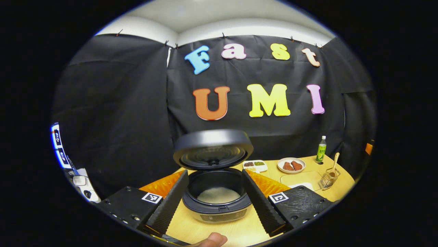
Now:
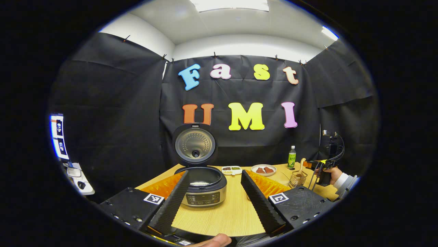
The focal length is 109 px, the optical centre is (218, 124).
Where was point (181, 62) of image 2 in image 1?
[186, 47]
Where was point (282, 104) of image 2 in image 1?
[307, 86]
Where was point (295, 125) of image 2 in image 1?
[322, 110]
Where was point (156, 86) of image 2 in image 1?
[161, 74]
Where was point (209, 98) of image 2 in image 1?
[223, 80]
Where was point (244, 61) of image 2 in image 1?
[258, 41]
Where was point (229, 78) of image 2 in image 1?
[245, 58]
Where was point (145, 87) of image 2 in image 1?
[147, 76]
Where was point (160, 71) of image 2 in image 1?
[163, 58]
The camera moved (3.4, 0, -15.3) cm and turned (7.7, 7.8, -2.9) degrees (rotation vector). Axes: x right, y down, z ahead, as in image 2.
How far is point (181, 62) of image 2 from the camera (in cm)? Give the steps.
Match in image 1: (186, 47)
Lens distortion: too large to triangulate
Depth ~ 107.7 cm
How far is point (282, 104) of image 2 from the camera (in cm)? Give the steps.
Match in image 1: (307, 86)
Lens distortion: too large to triangulate
Depth ~ 93.9 cm
